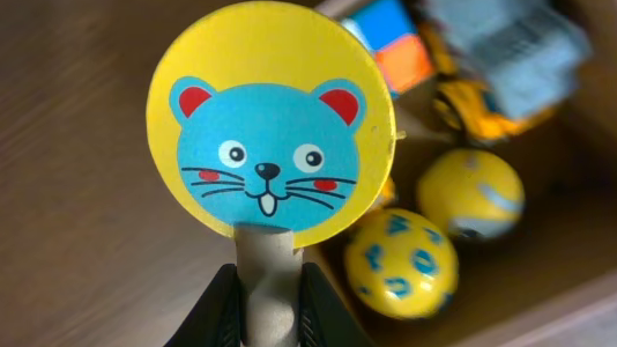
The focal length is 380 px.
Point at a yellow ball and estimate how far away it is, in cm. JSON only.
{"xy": [400, 252], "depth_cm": 20.9}
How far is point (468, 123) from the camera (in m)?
0.226
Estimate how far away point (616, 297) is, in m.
0.176
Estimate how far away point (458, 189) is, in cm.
22.2
